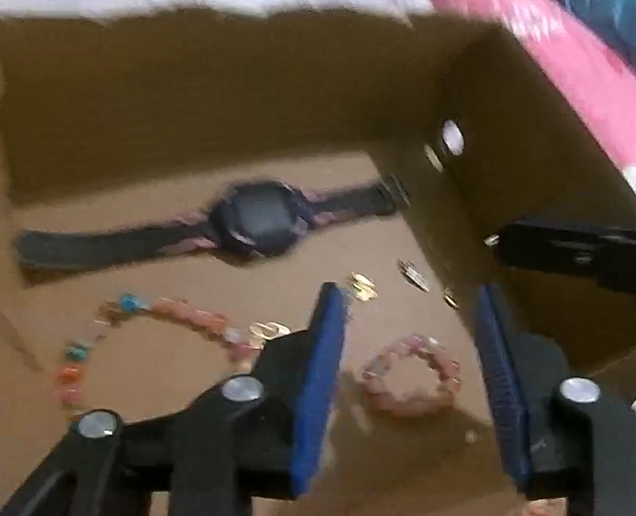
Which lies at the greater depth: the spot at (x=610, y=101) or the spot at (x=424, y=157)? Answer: The spot at (x=610, y=101).
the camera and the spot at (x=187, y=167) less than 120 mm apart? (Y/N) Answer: N.
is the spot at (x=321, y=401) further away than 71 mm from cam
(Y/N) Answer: Y.
